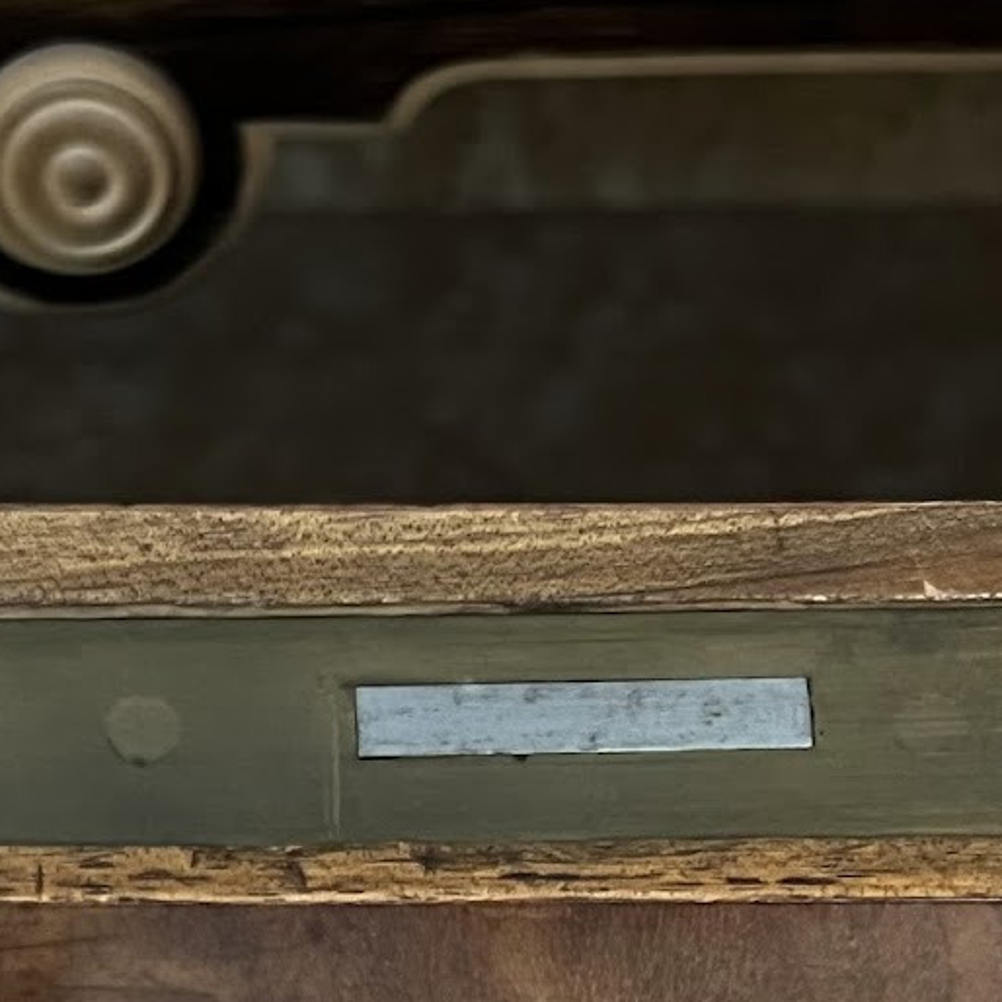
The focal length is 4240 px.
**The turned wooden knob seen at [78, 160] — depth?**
460 mm.

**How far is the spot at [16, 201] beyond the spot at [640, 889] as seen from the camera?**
104 mm.

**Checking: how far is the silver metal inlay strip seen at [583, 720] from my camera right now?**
369 mm.

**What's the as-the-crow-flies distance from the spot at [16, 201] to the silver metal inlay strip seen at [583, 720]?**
125 mm.

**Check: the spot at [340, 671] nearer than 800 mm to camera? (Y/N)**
Y.

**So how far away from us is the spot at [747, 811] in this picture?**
366 mm.

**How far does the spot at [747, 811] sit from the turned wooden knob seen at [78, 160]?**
133 mm.

